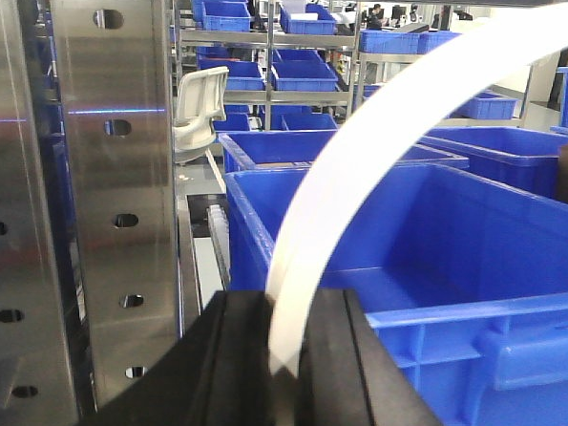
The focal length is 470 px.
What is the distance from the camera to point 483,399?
29.8 cm

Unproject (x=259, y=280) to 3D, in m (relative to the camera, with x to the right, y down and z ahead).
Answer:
(-0.020, 0.054, 0.384)

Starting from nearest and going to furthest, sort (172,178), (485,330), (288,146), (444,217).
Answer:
(172,178) < (485,330) < (444,217) < (288,146)

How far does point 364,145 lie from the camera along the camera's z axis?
92 mm

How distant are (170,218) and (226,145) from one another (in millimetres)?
608

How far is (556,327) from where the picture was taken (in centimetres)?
28.0

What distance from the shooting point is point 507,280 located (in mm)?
562

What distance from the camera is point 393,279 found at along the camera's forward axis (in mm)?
692

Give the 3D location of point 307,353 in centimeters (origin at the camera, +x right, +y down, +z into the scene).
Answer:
(0.5, 2.7, 9.1)

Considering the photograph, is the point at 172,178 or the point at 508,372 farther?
the point at 508,372

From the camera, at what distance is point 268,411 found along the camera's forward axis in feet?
0.275

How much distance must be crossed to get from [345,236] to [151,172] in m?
0.456

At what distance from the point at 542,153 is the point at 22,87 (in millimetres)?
985

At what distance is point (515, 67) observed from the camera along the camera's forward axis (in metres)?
0.089

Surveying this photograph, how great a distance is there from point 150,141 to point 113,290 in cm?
8.1

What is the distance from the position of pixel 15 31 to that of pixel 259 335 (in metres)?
0.201

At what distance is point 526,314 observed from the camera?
0.278 m

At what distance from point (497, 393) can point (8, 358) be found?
0.953ft

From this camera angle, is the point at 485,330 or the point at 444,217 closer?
the point at 485,330

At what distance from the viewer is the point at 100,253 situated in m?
0.235

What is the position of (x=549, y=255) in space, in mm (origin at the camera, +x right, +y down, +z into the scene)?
(274, 43, 499)

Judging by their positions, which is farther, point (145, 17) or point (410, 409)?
point (145, 17)

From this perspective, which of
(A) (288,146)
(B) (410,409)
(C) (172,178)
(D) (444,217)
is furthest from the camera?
(A) (288,146)
